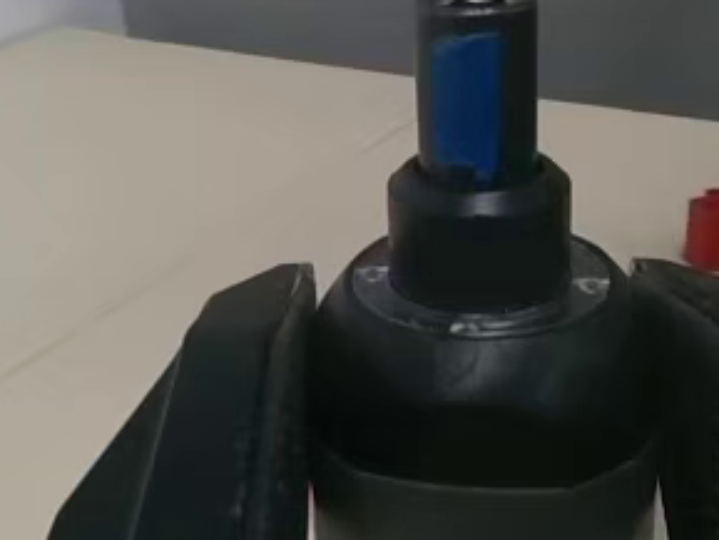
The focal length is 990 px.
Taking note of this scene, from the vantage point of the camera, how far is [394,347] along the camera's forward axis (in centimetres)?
8.3

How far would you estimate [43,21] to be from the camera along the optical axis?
37.42 inches

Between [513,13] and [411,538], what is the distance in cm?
4.4

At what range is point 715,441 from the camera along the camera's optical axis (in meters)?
0.077

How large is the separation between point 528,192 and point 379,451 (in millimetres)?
25

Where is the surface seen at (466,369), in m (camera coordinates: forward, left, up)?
(0.080, -0.009, -0.008)

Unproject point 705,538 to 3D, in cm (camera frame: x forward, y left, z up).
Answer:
(8.0, -2.8, -2.2)

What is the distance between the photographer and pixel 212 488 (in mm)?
66

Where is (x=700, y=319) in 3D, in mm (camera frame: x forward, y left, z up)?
(81, -28, -4)

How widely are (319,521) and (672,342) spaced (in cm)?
3.6

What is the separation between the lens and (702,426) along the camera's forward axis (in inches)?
3.14

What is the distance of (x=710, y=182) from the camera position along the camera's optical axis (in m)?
0.479

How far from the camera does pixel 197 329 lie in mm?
84

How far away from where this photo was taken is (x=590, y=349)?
82 millimetres

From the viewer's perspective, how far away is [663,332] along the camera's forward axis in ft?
0.287
